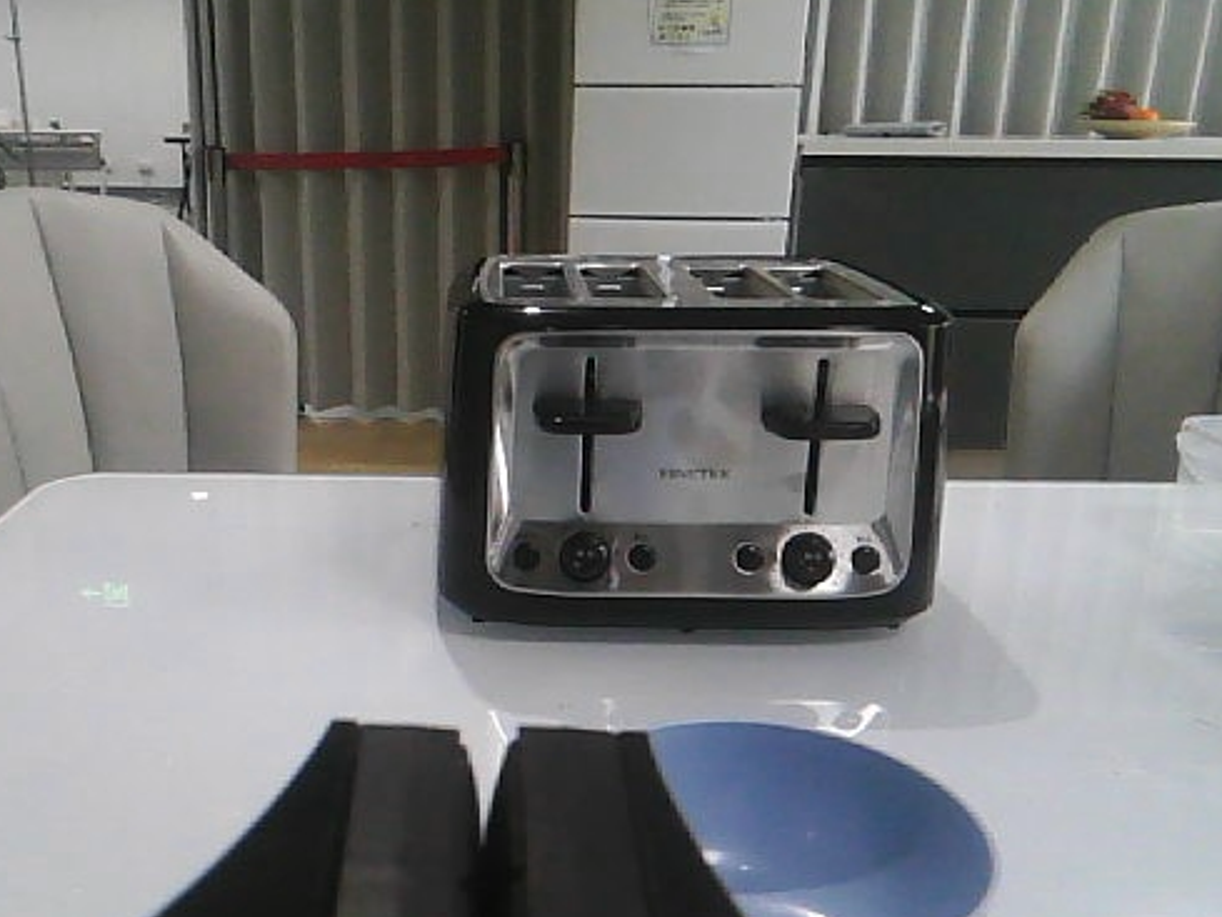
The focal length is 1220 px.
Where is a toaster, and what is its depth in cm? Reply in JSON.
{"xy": [690, 443], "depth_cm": 61.8}
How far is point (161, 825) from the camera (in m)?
0.48
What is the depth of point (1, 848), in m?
0.46
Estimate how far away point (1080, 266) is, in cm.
167.4
